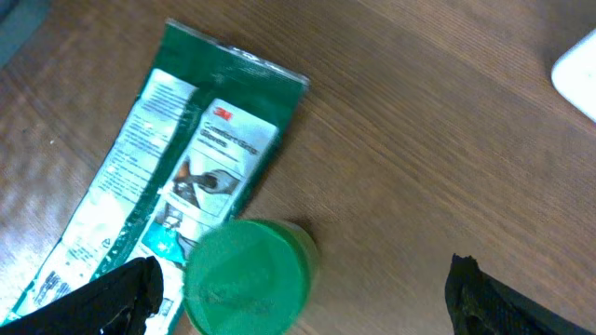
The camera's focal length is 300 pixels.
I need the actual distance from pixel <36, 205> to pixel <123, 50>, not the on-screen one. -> 17 centimeters
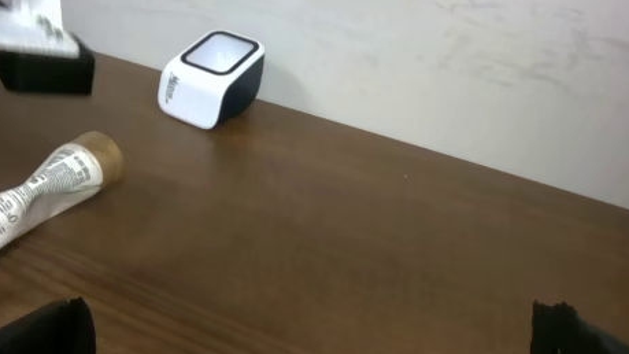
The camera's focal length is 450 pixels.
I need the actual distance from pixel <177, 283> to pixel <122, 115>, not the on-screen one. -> 28 centimeters
